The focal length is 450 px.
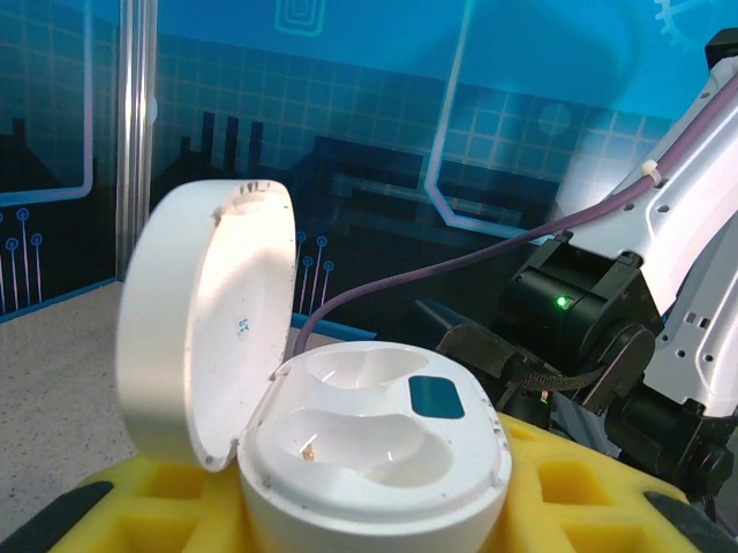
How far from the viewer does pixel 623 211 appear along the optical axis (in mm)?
271

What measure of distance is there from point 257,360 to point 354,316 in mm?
689

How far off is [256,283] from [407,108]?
640mm

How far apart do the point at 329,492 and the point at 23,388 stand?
54.6 cm

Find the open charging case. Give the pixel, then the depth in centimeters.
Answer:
(369, 449), 6.2 centimeters

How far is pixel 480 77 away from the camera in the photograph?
25.22 inches

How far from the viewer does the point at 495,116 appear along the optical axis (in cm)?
65.0

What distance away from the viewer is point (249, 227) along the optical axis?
3.10 inches

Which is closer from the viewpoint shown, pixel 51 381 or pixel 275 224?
pixel 275 224

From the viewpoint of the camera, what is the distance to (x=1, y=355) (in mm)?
506

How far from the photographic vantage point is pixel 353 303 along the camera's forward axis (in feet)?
2.518

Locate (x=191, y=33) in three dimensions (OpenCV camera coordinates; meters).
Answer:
(-0.280, -0.383, 0.703)

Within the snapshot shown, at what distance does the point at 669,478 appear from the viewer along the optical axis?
35.0 cm

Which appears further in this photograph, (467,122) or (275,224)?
(467,122)

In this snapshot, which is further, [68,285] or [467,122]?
[68,285]

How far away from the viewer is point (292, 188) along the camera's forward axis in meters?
0.734

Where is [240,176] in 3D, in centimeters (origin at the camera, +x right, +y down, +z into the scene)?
(-21.5, -16.6, 74.9)

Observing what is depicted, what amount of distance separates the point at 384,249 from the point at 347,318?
0.140 meters
